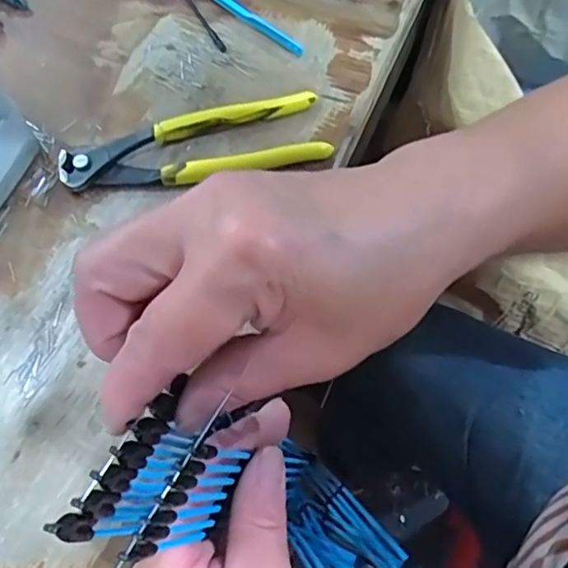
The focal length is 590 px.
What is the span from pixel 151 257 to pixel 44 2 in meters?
0.404

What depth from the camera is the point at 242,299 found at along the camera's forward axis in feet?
0.507

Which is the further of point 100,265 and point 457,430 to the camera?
point 457,430

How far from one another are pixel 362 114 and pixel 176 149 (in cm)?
12.4

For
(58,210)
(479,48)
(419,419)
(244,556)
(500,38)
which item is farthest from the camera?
(500,38)

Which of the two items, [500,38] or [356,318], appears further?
[500,38]

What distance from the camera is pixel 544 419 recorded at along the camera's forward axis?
43.2 centimetres

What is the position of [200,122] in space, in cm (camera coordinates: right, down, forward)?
(-5.4, -10.4, 38.1)

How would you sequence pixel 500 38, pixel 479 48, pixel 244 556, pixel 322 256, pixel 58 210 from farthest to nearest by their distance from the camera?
pixel 500 38 > pixel 479 48 > pixel 58 210 > pixel 244 556 > pixel 322 256

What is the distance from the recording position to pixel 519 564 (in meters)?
0.318

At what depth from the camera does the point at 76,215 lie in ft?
1.209

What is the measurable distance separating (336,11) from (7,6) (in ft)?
0.847

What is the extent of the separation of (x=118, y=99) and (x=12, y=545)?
28.6 centimetres

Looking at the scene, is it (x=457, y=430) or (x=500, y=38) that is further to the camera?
(x=500, y=38)

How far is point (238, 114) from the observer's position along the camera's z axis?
0.383 meters

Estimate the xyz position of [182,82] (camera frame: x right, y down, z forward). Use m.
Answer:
(-0.071, -0.141, 0.416)

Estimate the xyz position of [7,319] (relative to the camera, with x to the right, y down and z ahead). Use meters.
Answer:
(-0.158, 0.020, 0.340)

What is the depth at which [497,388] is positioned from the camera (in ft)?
1.470

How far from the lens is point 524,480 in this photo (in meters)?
0.427

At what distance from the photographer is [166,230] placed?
0.165m

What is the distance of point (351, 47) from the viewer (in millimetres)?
418

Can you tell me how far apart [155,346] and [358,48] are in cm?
32.8

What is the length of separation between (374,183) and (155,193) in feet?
0.697
